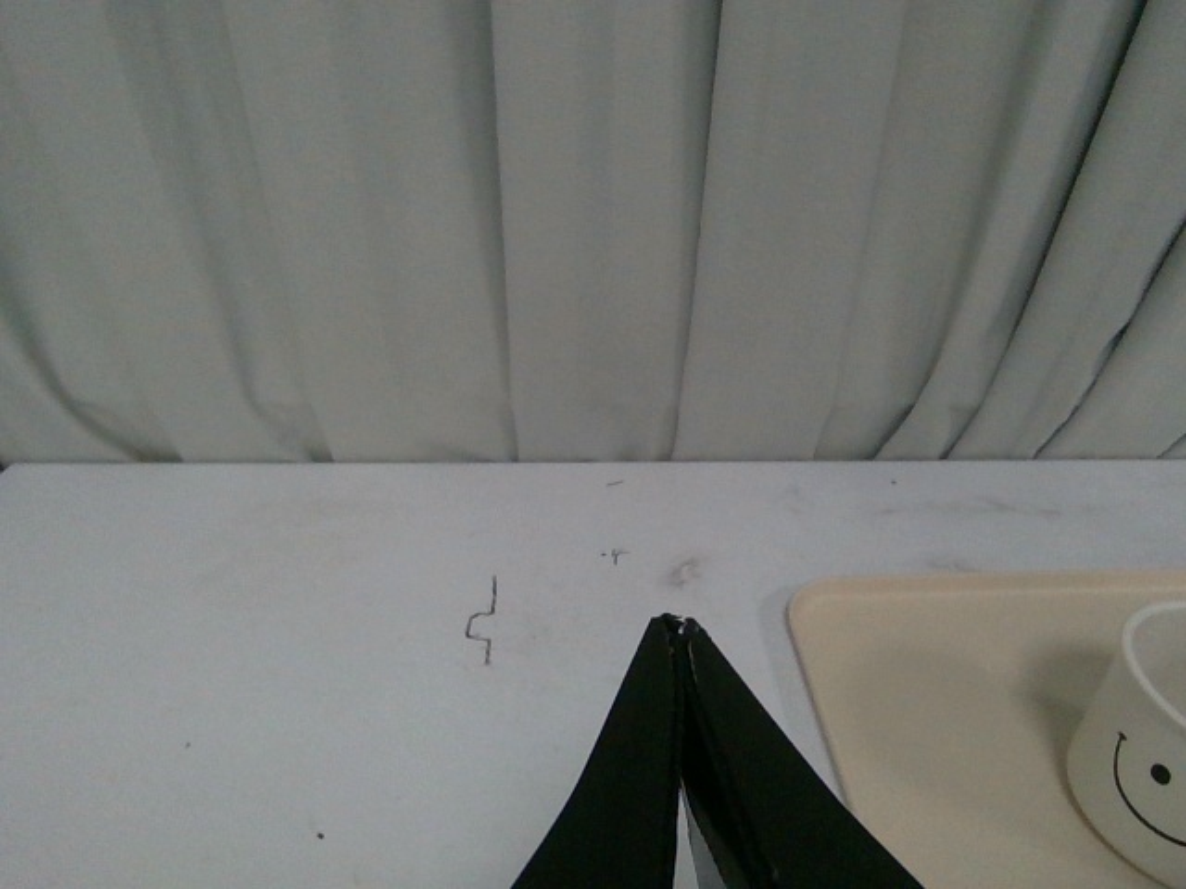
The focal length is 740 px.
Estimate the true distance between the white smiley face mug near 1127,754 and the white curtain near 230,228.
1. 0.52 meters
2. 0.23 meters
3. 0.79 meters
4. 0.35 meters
1. 0.52 meters
